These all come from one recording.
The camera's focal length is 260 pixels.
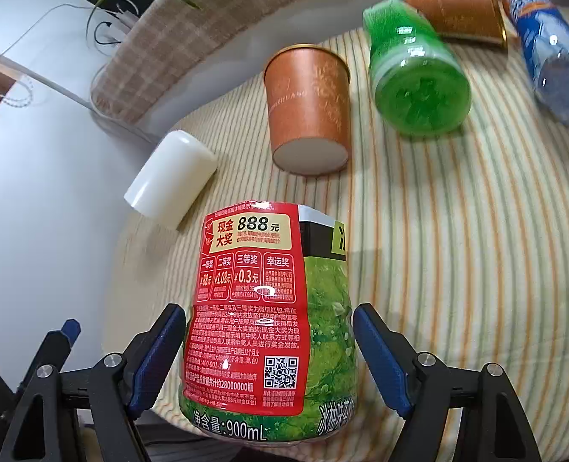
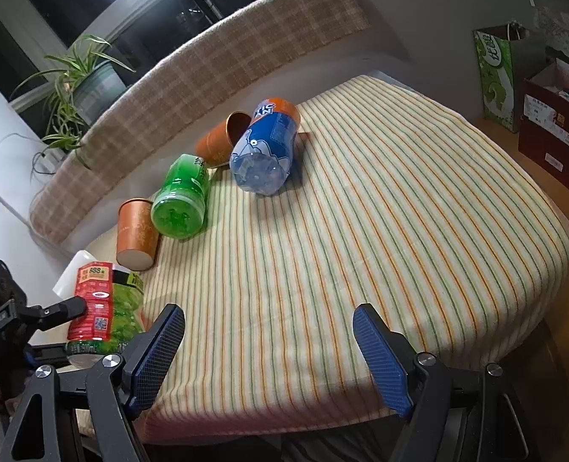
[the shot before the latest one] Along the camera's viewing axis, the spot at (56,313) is 33.0 centimetres out.
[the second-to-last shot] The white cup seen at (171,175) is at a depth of 24.4 centimetres.
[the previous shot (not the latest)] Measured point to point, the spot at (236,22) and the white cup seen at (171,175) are 24.3 centimetres apart.
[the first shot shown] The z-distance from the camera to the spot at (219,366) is 7.9 centimetres.
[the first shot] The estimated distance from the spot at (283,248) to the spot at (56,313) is 50.3 centimetres.
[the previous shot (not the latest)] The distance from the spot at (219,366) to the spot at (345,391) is 4.9 centimetres.
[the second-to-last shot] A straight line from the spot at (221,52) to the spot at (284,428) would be 43.7 centimetres long.
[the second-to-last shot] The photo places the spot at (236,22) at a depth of 27.3 centimetres.
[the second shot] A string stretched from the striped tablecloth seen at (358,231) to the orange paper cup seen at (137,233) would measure 26.5 centimetres.
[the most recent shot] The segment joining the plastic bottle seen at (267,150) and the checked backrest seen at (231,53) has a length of 26.1 centimetres.
